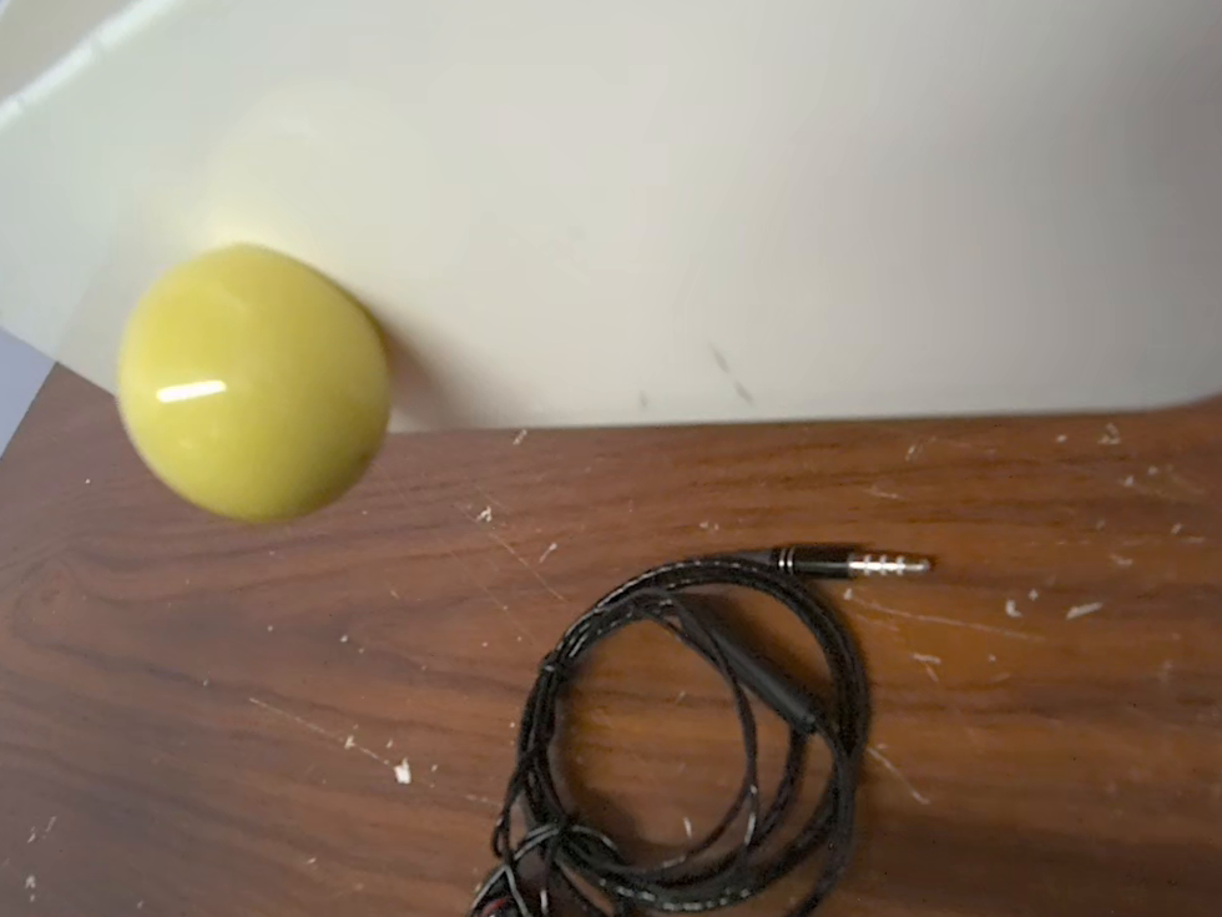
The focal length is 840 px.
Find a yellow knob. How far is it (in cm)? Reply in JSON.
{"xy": [252, 373], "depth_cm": 8.9}
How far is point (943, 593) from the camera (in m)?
0.152
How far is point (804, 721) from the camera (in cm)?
15.0
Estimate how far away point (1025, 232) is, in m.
0.061
